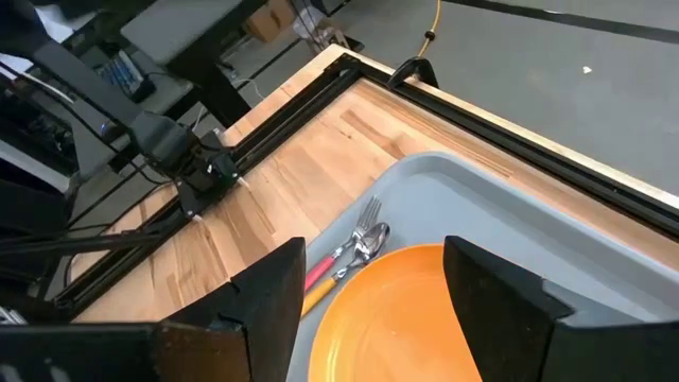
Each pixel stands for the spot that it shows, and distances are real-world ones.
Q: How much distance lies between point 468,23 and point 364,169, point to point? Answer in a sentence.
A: Point 468,23 and point 364,169 sit about 82.3 inches from each other.
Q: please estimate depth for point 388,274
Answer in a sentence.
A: Relative to the camera, point 388,274 sits at a depth of 15.8 inches.
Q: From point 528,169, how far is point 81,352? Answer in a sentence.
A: Point 528,169 and point 81,352 are 18.1 inches apart.
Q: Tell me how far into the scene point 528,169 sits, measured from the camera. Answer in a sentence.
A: From where the picture was taken, point 528,169 is about 16.4 inches away.
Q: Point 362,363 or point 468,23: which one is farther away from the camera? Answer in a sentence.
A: Looking at point 362,363 and point 468,23, the one further back is point 468,23.
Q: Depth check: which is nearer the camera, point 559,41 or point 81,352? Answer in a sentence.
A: Looking at point 559,41 and point 81,352, what sits nearer the lens is point 81,352.
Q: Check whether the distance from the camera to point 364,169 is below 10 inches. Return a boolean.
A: false
